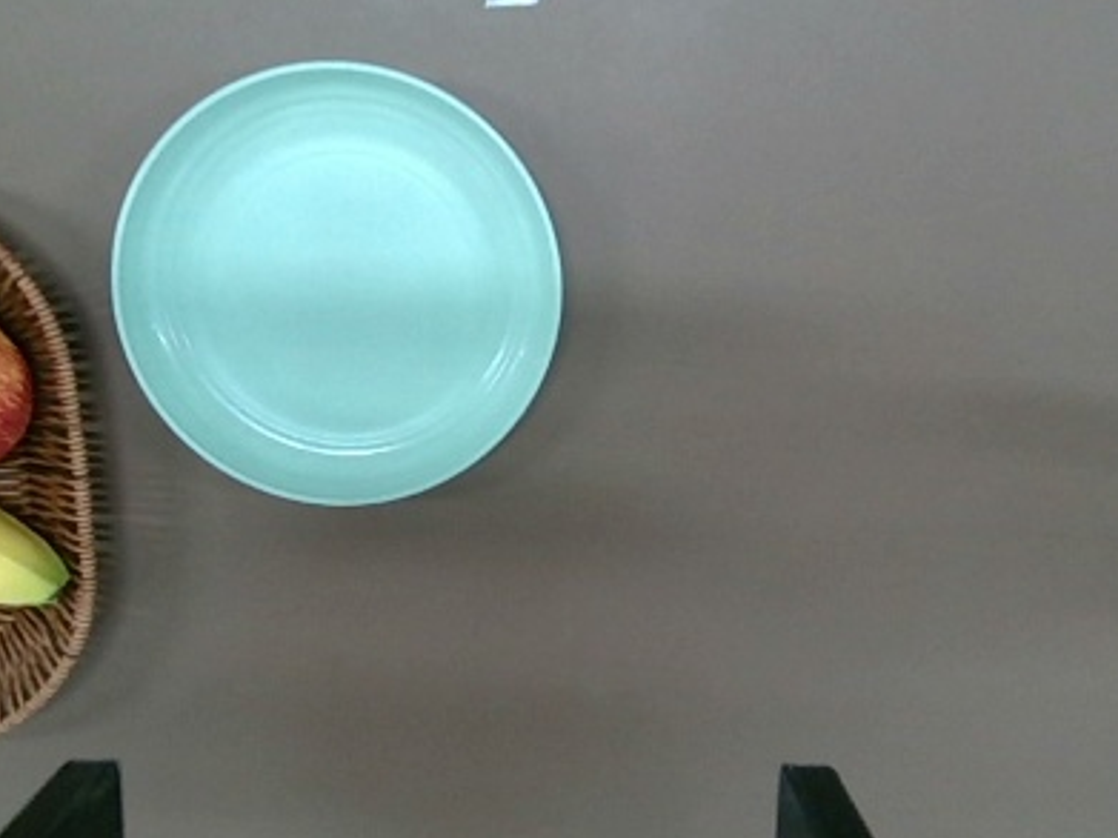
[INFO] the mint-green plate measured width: 20 centimeters.
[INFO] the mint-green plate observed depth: 51 centimeters.
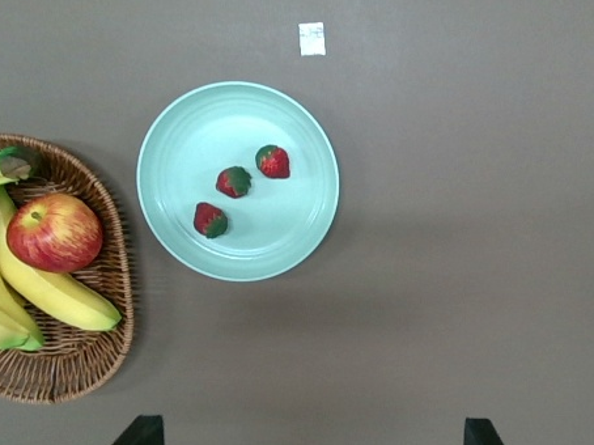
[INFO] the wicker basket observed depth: 54 centimeters.
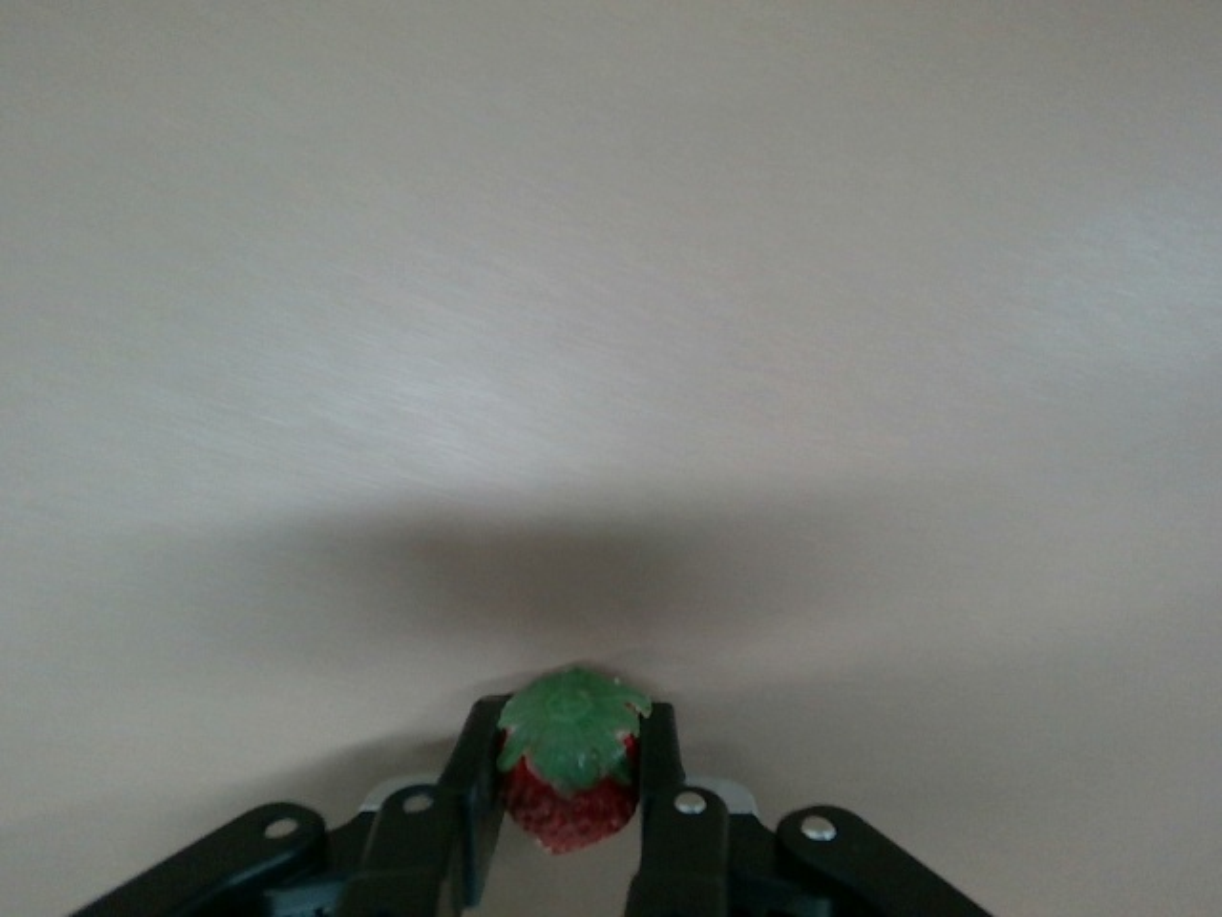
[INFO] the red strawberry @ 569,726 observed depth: 14 centimeters.
